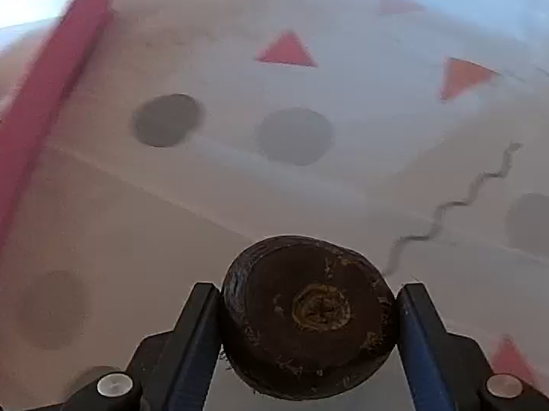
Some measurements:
Do you know how wide the dark round fruit at (307, 313) is? Report lengths in millimeters.
Answer:
Approx. 42 millimeters
How much distance lies between the dark round fruit at (307, 313) and the tray at (29, 32), point to point? Report lengths in millimeters.
Answer:
Approx. 248 millimeters
Which object lies further away from the lens, the tray at (29, 32) or the dark round fruit at (307, 313)?
Answer:
The tray
